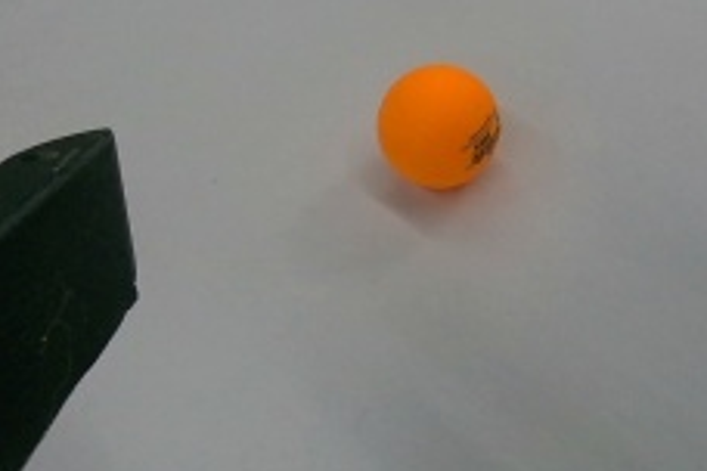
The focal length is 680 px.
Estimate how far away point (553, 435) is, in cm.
17.3
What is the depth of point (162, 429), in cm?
18.2
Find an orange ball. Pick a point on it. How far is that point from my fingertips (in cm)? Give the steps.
Where the fingertips would meet: at (455, 206), depth ≈ 11.2 cm
Orange ball: at (438, 122), depth ≈ 20.6 cm
Forward = object depth - fingertip depth = 20.6 - 11.2 = 9.4 cm
Right of the fingertips ≈ 0.2 cm
Down from the fingertips ≈ -2.0 cm
Distance = √(forward² + right² + down²) = √(9.4² + 0.2² + (-2.0)²) = 9.6 cm
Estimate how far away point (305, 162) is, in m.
0.242
